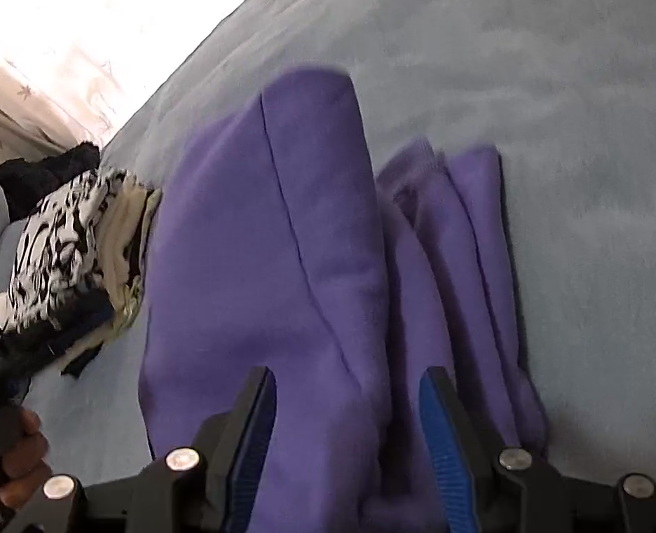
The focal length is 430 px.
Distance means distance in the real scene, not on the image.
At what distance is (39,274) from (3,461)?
1.478ft

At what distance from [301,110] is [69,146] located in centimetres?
154.6

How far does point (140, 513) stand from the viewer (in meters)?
0.060

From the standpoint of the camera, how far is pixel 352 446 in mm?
165

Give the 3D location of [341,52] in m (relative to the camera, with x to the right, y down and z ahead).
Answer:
(0.015, -0.264, 0.485)

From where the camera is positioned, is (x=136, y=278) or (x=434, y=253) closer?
(x=434, y=253)

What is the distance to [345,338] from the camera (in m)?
0.187

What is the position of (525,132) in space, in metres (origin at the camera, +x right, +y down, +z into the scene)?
(0.132, -0.091, 0.257)

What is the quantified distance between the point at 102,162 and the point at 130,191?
70.2 centimetres

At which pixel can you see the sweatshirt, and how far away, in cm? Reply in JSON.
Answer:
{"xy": [318, 288], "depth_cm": 20.0}

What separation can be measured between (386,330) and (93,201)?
53.0 centimetres

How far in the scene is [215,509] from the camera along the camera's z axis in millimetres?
67

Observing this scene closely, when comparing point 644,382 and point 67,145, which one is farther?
point 67,145

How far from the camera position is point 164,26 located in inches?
43.90

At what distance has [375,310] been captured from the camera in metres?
0.189

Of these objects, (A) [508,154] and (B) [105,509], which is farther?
(A) [508,154]

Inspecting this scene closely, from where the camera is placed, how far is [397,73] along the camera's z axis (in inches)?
15.27

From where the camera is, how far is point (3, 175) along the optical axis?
1164 mm
